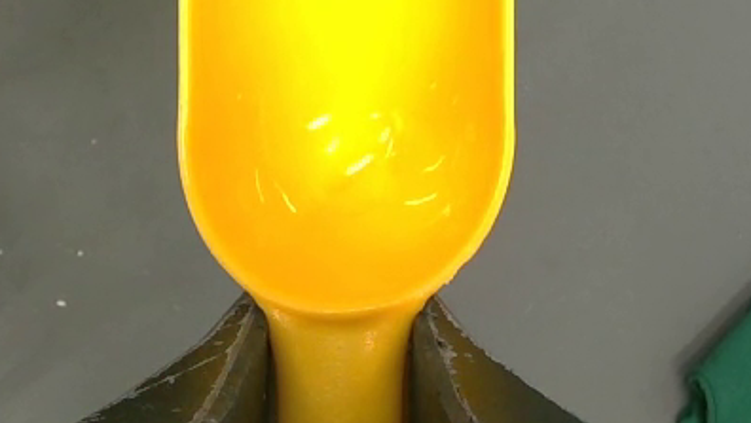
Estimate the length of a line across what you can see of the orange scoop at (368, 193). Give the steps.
True size ≈ 5.3 cm
Opposite edges: (186, 193), (503, 193)
Apparent size = 503 − 186 = 317 px
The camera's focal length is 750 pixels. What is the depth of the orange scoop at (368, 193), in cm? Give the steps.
Depth = focal length × true size ÷ apparent size = 750 × 5.3 ÷ 317 = 12.5 cm
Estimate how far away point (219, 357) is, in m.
0.103
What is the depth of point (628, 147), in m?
0.428
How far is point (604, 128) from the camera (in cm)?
42.2
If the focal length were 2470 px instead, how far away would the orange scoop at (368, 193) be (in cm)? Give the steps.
Depth = focal length × true size ÷ apparent size = 2470 × 5.3 ÷ 317 = 41.3 cm
